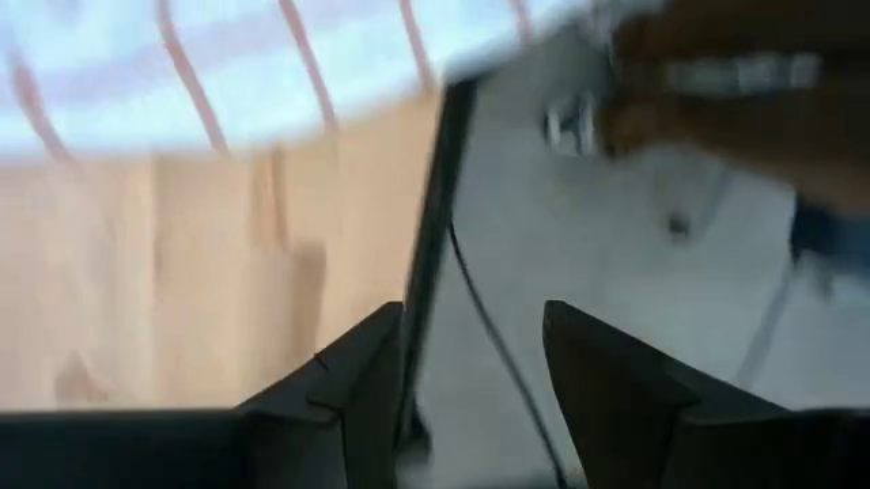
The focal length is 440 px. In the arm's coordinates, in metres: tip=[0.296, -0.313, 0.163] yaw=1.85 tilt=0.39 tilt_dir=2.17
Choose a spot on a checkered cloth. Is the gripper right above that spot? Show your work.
Checkered cloth: pixel (137, 75)
Where the gripper would land: (355, 223)
Gap right in the image ≈ -0.100 m
Gap up in the image ≈ 0.077 m
Image right, in the arm's axes = (cos(yaw), sin(yaw)) = (cos(1.85), sin(1.85)) = (-0.276, 0.961)
Image up, in the arm's axes = (-sin(yaw), cos(yaw)) = (-0.961, -0.276)
Move = gap right × image right + gap up × image up = -0.100 × (-0.276, 0.961) + 0.077 × (-0.961, -0.276) = (-0.046, -0.117) m
New position = tip + move = (0.296, -0.313) + (-0.046, -0.117) = (0.250, -0.430) m
Distance to move = √((-0.046)² + (-0.117)²) = 0.126 m
Lined up (within 0.02 m)? 0.126 ≥ 0.02, so no
